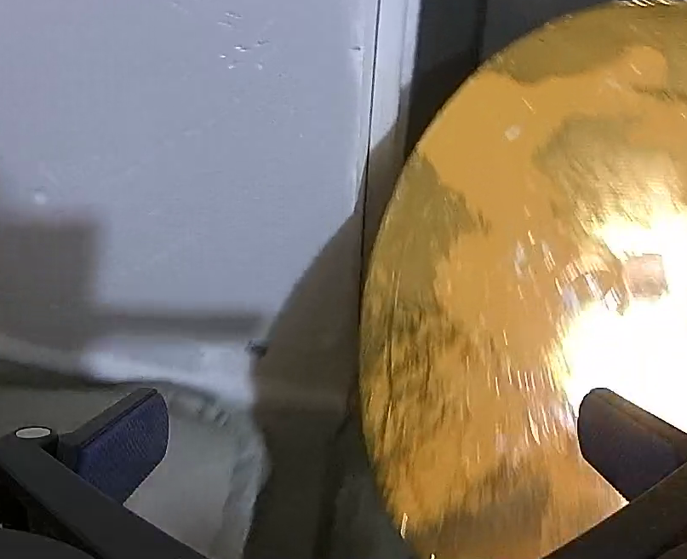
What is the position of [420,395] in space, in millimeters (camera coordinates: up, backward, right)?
(-53, -286, 35)

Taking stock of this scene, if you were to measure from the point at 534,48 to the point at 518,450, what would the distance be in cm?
19.8

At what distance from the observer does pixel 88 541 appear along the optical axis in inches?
2.69

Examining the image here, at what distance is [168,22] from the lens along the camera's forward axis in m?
0.260

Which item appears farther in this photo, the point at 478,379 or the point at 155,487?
the point at 155,487

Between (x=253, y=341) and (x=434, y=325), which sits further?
(x=253, y=341)

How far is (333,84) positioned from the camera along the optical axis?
270 mm

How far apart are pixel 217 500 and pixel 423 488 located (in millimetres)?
125

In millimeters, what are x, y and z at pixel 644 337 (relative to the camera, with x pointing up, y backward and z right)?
(-30, -283, 146)

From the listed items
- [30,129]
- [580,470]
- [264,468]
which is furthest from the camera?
[264,468]

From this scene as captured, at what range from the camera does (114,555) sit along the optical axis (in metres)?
0.066

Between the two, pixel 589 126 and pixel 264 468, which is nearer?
pixel 589 126

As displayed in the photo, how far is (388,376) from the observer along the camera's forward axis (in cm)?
28.7

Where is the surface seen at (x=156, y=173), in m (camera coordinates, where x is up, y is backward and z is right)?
(0.054, -0.319, -0.099)

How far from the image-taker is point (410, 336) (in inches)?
11.34

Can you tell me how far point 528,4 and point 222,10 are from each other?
202mm

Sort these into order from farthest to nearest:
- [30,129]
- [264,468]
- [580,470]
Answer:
[264,468], [30,129], [580,470]

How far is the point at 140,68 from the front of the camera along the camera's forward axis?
0.278 meters

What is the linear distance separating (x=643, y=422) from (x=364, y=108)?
0.202 m

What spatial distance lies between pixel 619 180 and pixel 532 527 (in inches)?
6.90

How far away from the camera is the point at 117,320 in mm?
407

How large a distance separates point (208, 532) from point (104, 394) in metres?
0.156

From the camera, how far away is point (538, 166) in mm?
291
